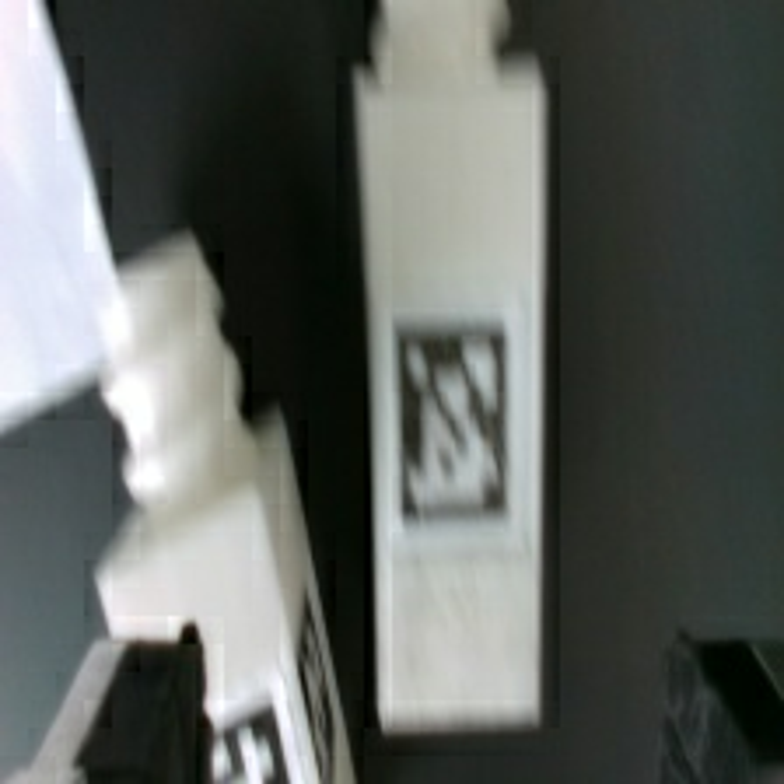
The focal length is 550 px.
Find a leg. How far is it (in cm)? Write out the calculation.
Pixel: (456, 421)
Opposite edges: (372, 388), (540, 388)
Size in pixels = 540 - 372 = 168 px
True size ≈ 3.1 cm
Depth = focal length * true size / size in pixels = 550 * 3.1 / 168 = 10.1 cm
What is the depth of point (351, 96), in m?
0.120
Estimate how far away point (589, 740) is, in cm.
14.8
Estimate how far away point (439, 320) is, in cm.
9.8
